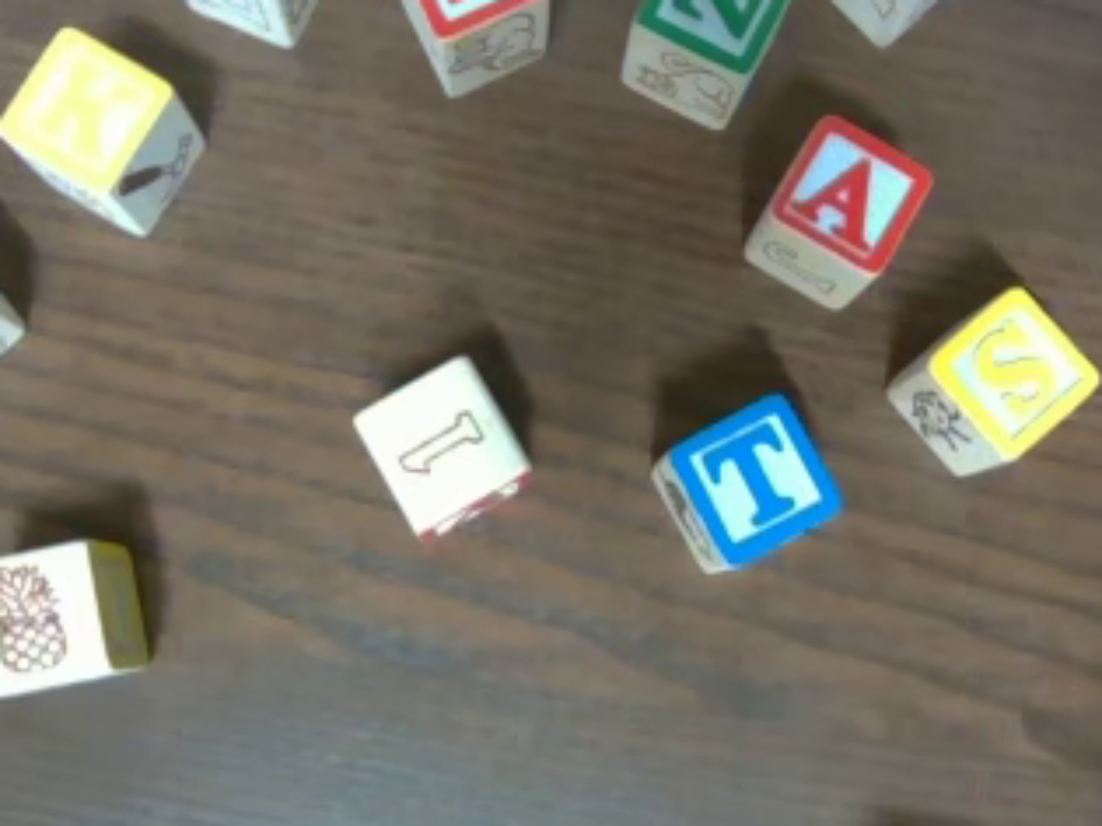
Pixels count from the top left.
If the goal is to get the yellow block @ (85, 110) farther from the photo's vertical midline, should I tap its right or left side?
Answer:
Right.
Cropping in from just one edge, from which edge, top or bottom, would the yellow block @ (85, 110) survive longer than the pale block @ (47, 600)?
Answer:
Bottom.
Does the right half of the photo contain more or less of the yellow block @ (85, 110) than the left half?
Answer:
Less.
